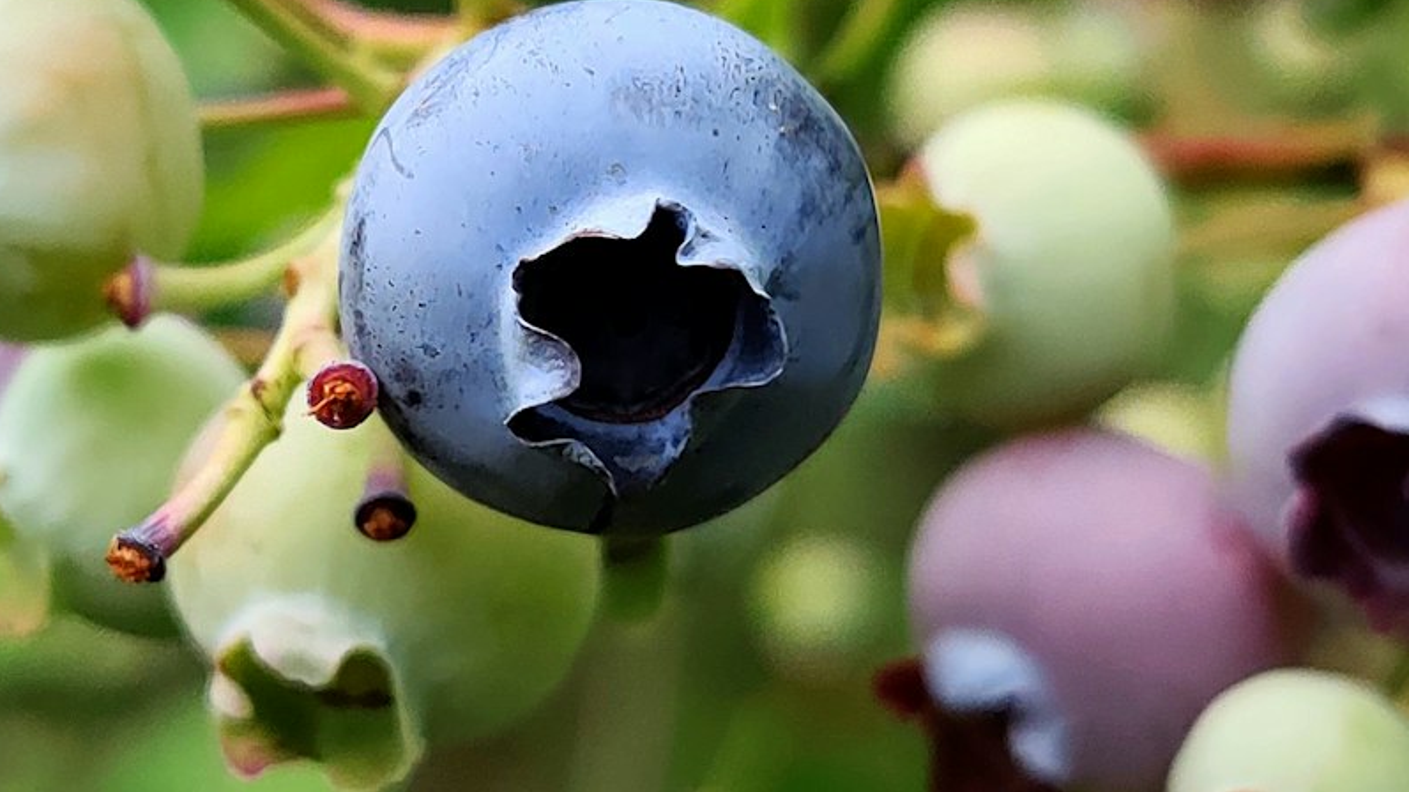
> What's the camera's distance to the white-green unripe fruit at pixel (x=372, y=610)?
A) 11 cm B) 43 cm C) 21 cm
A) 11 cm
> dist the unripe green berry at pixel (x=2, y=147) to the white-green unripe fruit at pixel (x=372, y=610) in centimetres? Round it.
2 cm
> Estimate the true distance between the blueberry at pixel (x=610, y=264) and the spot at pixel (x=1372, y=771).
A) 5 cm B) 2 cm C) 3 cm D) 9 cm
C) 3 cm
